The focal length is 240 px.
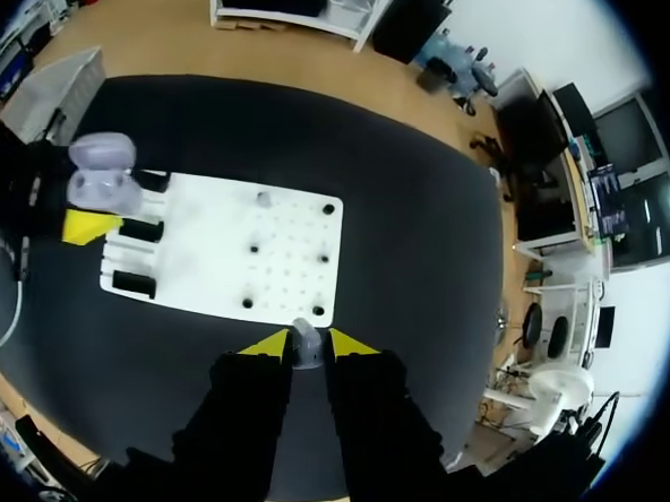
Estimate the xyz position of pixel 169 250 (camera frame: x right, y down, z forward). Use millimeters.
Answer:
(-186, 0, 224)

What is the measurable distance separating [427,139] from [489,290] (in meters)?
0.308

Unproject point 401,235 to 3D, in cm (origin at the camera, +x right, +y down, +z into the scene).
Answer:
(9.4, -2.1, 33.3)

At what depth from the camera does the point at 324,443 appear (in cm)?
25.9

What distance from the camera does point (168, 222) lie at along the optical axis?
8.90 inches

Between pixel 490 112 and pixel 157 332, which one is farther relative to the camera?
pixel 490 112

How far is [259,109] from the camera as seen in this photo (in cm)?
28.7

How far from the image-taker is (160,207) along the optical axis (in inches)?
8.81

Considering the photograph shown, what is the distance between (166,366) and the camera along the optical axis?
0.210 meters

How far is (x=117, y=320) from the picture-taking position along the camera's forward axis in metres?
0.192

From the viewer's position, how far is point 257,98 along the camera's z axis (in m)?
0.288

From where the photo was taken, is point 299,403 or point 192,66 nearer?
point 299,403

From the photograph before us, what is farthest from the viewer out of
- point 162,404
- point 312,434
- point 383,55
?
point 383,55

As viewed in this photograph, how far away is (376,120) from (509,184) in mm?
2074

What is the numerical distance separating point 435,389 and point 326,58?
6.053ft

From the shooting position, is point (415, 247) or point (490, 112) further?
point (490, 112)

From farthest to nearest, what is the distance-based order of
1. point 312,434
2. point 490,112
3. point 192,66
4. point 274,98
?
point 490,112, point 192,66, point 274,98, point 312,434

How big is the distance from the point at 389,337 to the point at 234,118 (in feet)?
1.218

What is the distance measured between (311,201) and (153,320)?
24.3cm

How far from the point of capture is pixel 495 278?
0.404 metres

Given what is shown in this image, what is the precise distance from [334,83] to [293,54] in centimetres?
37.1

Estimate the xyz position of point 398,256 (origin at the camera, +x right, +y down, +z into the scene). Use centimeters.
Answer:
(8.9, 0.7, 32.7)

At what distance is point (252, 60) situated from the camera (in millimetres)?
1091
